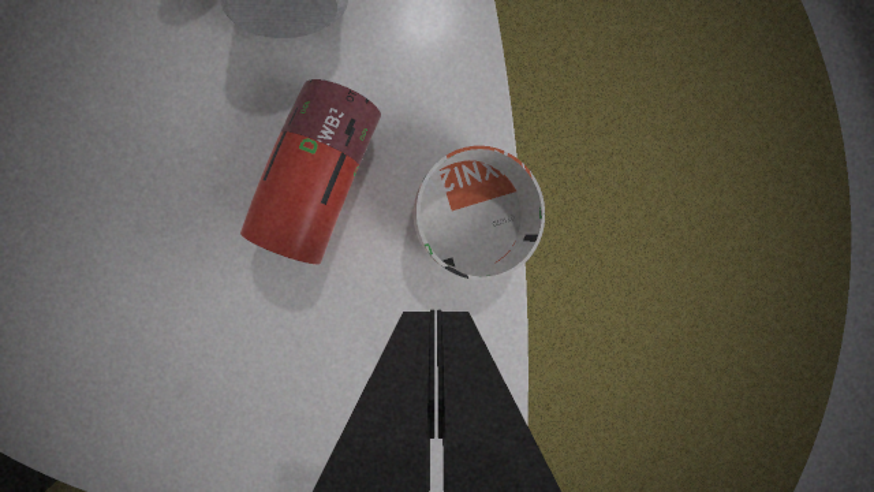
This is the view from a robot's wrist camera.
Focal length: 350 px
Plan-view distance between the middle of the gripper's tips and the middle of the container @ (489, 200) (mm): 42 millimetres
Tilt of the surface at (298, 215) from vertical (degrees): 70 degrees
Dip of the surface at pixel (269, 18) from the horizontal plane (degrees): 90 degrees
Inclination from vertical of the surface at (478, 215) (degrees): 90 degrees
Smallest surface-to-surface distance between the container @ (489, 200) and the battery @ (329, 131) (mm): 24 millimetres
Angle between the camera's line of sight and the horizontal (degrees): 80 degrees
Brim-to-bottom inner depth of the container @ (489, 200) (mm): 18 millimetres
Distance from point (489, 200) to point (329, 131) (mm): 71 millimetres
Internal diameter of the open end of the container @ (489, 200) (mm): 47 millimetres
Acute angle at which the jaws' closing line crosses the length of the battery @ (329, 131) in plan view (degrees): 68 degrees
